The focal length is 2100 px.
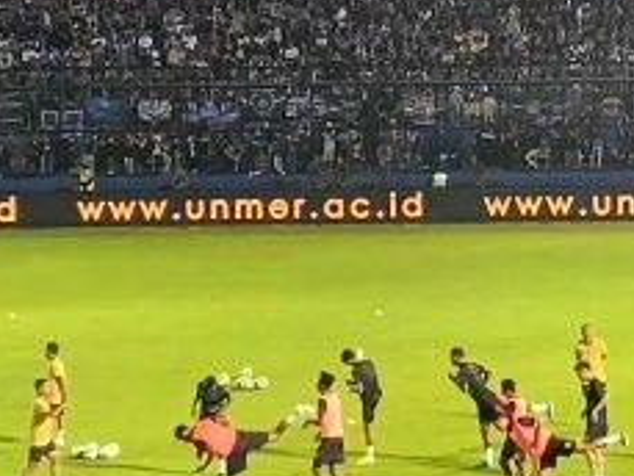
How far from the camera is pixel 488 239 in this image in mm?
59239

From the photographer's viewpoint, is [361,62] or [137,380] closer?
[137,380]

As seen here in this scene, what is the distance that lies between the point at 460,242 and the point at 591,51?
18233mm

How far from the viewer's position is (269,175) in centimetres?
6944

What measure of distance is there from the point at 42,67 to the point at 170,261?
2291 cm

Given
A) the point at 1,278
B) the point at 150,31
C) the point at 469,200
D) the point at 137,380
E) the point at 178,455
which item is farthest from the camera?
the point at 150,31

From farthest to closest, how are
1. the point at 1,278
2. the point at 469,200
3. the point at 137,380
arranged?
1. the point at 469,200
2. the point at 1,278
3. the point at 137,380

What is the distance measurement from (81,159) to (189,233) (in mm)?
7220

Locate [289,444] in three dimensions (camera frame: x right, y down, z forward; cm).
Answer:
(-35, 272, 2805)

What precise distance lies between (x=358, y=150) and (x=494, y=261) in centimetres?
1817

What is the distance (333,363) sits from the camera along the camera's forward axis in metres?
34.3

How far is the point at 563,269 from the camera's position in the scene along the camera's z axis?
4978 cm

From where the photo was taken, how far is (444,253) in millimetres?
54844

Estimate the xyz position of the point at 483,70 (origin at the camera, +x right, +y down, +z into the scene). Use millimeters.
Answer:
(5762, -5817, 72572)

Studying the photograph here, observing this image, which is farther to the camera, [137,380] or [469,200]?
[469,200]

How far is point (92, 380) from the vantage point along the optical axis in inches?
1329

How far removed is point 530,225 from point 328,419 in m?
40.8

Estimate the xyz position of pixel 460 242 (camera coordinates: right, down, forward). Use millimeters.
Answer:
(4012, 121, 58443)

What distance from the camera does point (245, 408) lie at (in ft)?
99.7

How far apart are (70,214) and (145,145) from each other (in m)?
5.39

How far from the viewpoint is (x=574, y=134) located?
69417mm

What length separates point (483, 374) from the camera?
980 inches

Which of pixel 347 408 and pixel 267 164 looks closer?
pixel 347 408
